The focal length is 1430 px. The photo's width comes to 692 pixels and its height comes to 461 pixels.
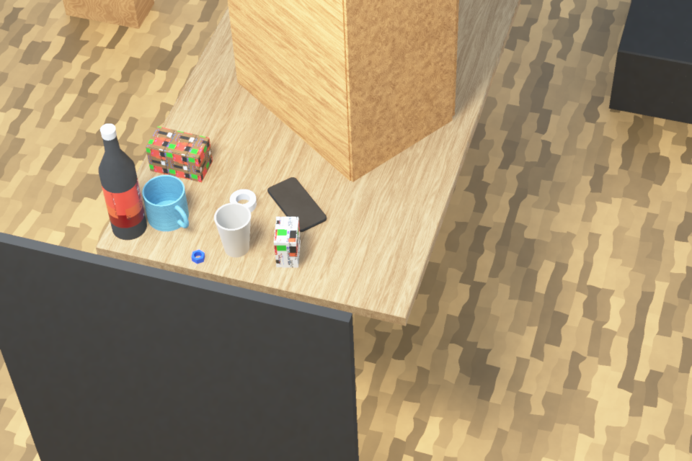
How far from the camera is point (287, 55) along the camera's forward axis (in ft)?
10.195

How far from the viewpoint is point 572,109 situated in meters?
4.233

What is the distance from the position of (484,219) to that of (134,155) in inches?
40.73

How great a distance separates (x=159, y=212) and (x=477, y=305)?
3.479ft

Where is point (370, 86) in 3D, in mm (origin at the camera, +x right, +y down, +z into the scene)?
(52, -303, 3003)

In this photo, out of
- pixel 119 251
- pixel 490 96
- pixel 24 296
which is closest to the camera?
pixel 24 296

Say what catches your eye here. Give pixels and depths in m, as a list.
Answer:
- nut (196,254): 3.045 m
- bottle (121,189): 2.963 m

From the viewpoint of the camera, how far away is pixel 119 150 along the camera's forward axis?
2921 millimetres

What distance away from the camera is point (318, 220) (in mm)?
3094

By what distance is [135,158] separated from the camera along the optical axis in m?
4.157

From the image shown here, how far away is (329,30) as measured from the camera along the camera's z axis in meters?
2.890

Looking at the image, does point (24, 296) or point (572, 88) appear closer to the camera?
point (24, 296)

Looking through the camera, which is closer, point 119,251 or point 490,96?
point 119,251

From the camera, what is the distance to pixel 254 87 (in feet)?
10.943

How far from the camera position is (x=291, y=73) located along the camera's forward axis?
3134 mm

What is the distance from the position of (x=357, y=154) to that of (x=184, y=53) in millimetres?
1475

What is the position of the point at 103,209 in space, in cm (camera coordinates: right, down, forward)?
(-68.2, -5.8, 403.0)

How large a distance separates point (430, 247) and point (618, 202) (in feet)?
3.653
